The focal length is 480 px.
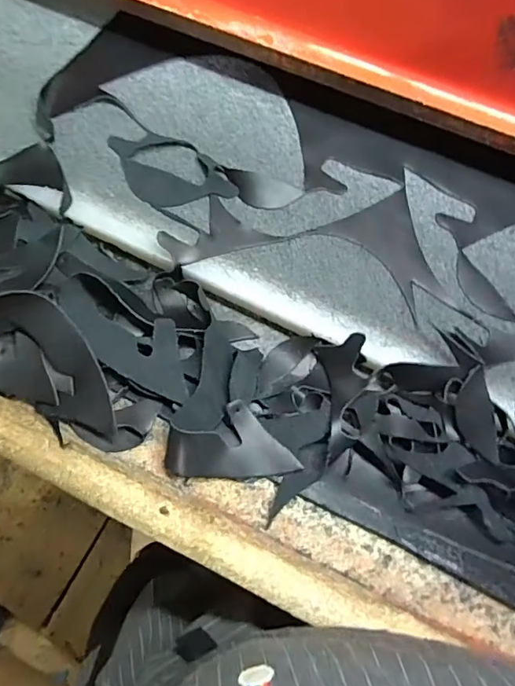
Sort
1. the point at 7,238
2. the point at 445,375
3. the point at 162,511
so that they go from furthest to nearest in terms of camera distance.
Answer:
the point at 7,238 → the point at 445,375 → the point at 162,511

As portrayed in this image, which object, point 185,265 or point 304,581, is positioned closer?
point 304,581

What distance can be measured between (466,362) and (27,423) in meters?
0.411

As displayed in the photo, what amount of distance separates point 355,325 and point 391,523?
7.28 inches

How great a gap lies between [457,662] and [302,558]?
0.195m

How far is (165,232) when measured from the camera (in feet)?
1.627

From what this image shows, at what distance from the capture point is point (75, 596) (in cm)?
121.8

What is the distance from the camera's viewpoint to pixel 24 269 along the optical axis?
1.671 ft

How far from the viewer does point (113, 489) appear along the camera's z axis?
16.60 inches

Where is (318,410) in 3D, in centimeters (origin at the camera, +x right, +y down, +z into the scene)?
(5.9, 6.4, 47.7)

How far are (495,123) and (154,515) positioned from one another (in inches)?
19.13

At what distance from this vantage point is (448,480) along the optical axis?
458 mm

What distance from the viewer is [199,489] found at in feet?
1.513

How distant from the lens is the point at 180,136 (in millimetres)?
524

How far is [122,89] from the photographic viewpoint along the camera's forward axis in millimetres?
533

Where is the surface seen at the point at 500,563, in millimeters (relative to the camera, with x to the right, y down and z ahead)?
(216, 194, 459)

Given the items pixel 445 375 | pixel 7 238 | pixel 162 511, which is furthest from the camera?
pixel 7 238

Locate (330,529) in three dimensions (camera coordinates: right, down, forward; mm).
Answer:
(66, 168, 459)

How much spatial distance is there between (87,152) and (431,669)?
1.753 feet

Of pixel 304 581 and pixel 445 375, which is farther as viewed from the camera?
pixel 445 375

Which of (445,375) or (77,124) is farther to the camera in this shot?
(77,124)

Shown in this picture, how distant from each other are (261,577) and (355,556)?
3.72 inches

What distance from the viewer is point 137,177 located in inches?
20.11
